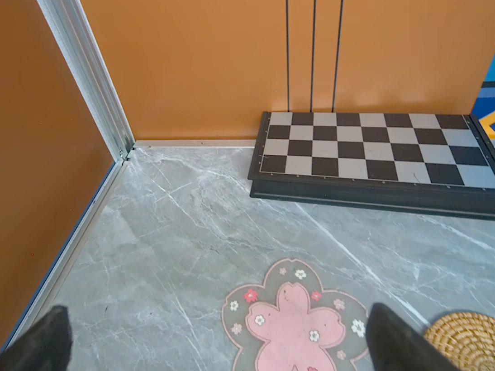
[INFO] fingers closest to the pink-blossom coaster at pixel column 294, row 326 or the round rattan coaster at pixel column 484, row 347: the pink-blossom coaster
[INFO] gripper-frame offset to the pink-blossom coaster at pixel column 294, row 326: 0.082 m to the right, then 0.212 m down, then 0.145 m forward
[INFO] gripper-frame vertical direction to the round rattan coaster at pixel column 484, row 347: down
